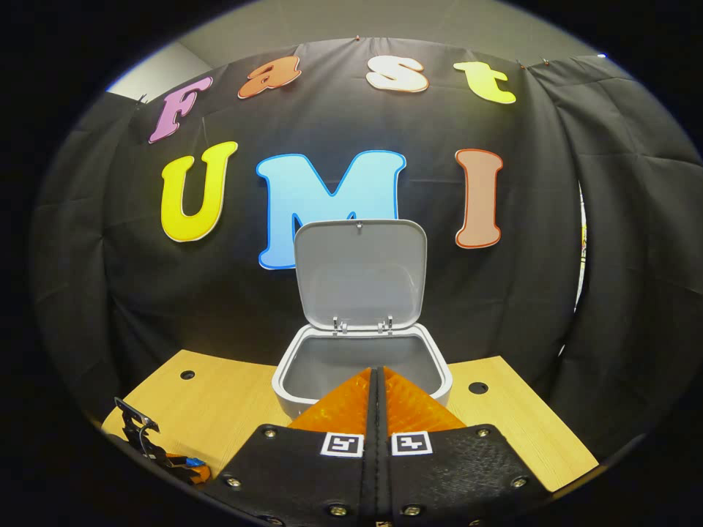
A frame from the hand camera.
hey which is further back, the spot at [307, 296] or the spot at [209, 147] The spot at [209, 147].
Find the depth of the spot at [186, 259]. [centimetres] 54.6 cm.
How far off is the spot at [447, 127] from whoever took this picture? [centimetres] 46.9 cm.
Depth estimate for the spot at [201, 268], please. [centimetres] 54.9 cm.
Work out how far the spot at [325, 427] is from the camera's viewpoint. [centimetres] 7.1 cm.
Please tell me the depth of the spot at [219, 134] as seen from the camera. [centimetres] 49.1 cm.
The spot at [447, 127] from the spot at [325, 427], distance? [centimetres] 66.8 cm.
